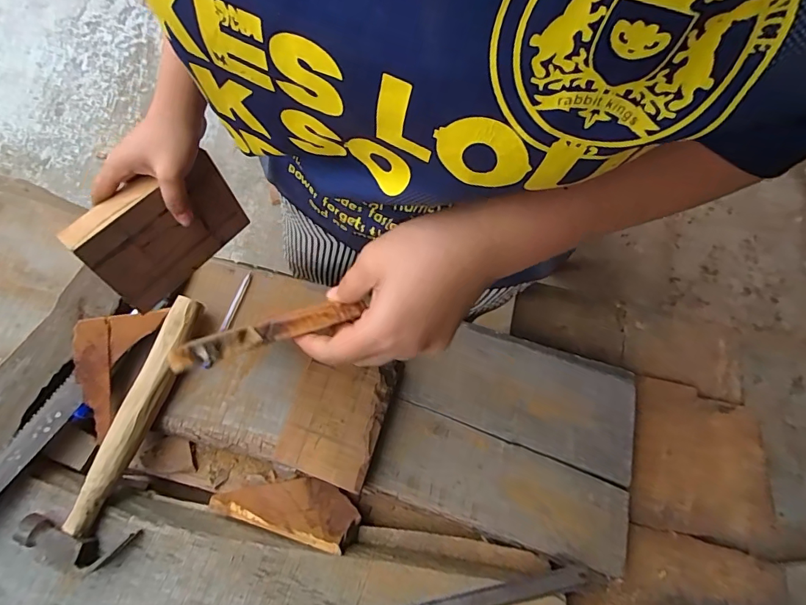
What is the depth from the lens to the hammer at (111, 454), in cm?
52.7
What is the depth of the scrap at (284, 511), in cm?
51.0
